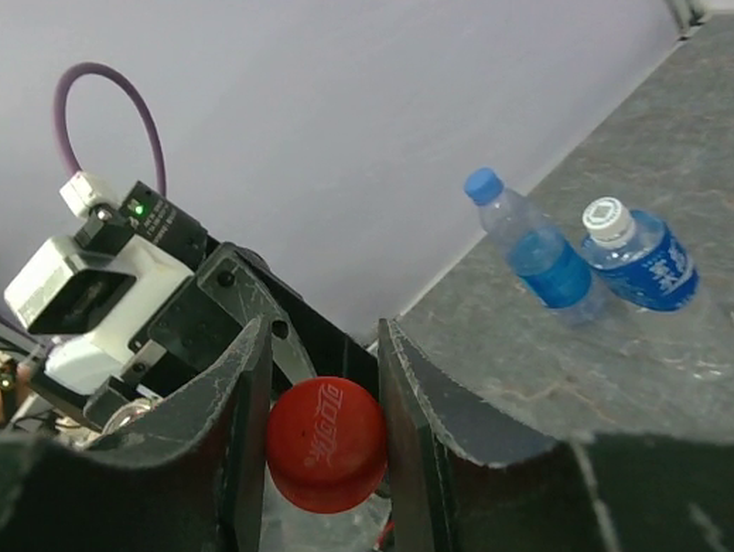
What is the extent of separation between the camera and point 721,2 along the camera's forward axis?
799mm

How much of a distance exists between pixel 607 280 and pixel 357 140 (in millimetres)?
435

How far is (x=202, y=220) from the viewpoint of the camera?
2.496ft

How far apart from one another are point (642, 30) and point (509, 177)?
29.7 centimetres

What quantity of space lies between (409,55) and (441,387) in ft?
2.40

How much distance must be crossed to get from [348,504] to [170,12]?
26.47 inches

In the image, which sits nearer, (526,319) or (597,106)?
(526,319)

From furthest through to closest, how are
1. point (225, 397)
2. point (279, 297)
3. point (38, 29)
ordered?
1. point (38, 29)
2. point (279, 297)
3. point (225, 397)

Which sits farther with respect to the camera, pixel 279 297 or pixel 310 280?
pixel 310 280

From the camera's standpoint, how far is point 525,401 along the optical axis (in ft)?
2.03

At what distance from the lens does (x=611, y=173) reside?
0.74 m

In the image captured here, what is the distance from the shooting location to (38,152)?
65.4 cm

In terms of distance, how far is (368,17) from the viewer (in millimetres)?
714

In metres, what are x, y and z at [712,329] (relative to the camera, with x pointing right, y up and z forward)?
(0.286, -0.044, 0.473)

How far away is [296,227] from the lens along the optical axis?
810 millimetres

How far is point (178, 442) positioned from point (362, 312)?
83.9 centimetres

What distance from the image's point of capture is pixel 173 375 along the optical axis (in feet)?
0.91

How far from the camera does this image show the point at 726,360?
19.94 inches

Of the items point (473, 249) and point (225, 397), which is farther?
point (473, 249)

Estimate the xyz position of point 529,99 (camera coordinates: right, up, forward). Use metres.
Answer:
(0.246, 0.267, 0.841)

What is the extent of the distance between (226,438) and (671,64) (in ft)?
2.96

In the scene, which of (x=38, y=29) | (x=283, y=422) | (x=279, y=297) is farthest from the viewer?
(x=38, y=29)

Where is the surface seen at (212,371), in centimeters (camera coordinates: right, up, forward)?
(-2.9, -1.8, 10.4)
